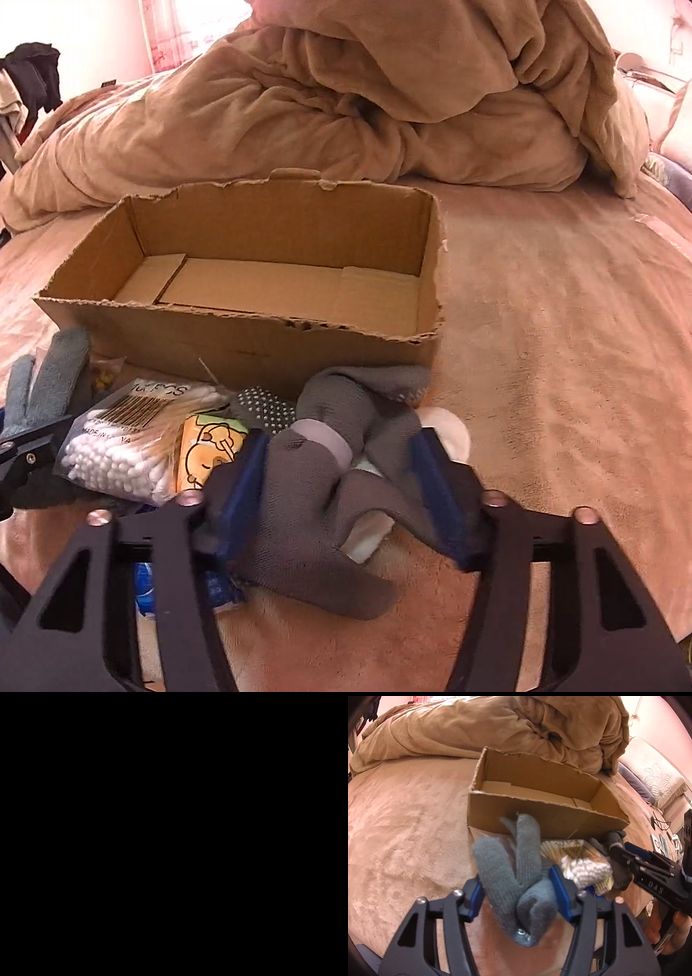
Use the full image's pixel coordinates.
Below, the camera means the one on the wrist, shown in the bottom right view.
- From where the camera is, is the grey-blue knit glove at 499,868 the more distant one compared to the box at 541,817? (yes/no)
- no
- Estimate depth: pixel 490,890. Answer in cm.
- around 9 cm
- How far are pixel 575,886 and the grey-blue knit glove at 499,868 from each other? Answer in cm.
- around 6 cm
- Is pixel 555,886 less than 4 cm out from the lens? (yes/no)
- no
